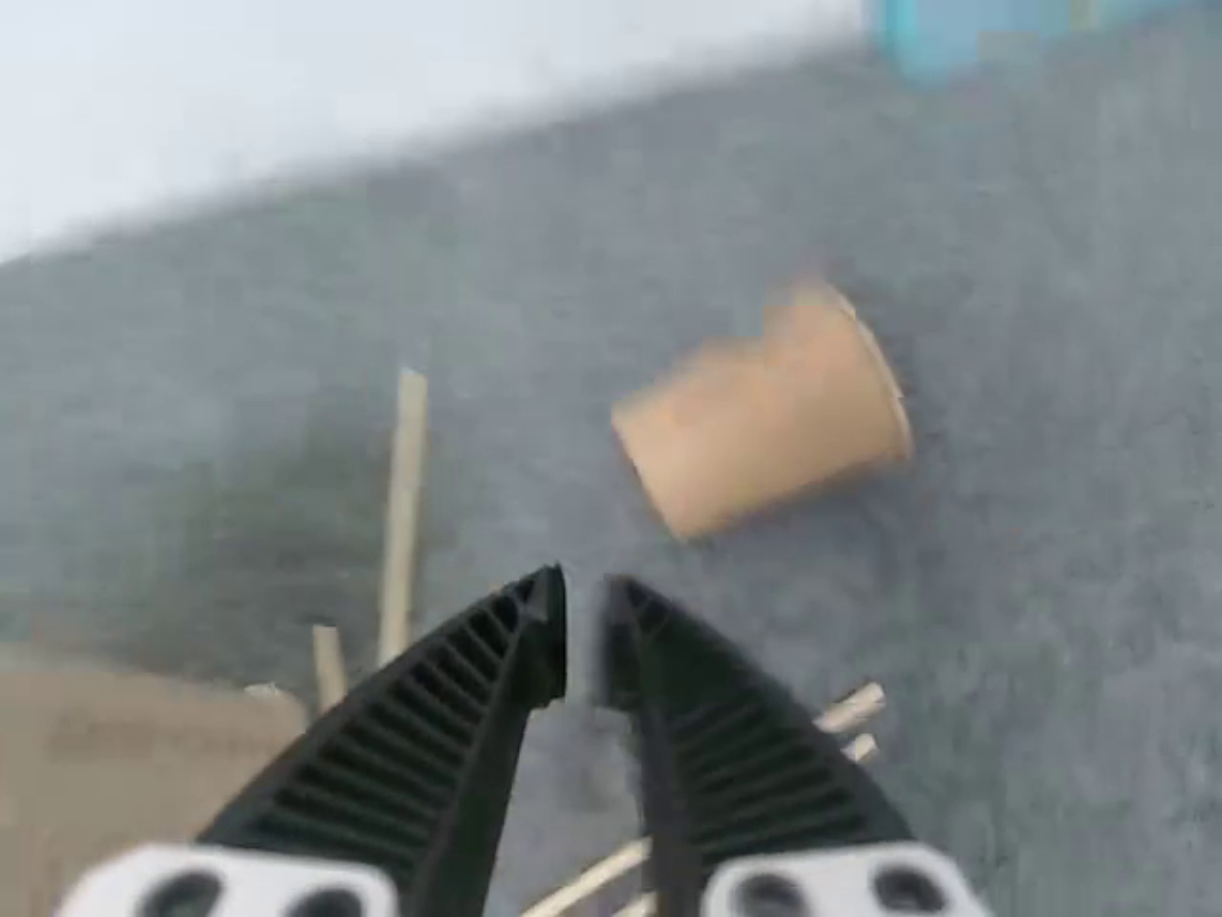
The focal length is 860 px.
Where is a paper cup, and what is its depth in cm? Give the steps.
Location: (766, 419)
Endpoints: (644, 483), (883, 359)
Span in the image = sqrt((883 - 644)^2 + (483 - 359)^2) = 269 px
Real span: about 8.7 cm
Distance from the camera = focal length * real span / span in the image = 860 * 8.7 / 269 = 27.8 cm
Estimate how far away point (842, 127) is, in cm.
40.2
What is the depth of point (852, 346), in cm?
27.4
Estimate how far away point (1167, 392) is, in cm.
34.4
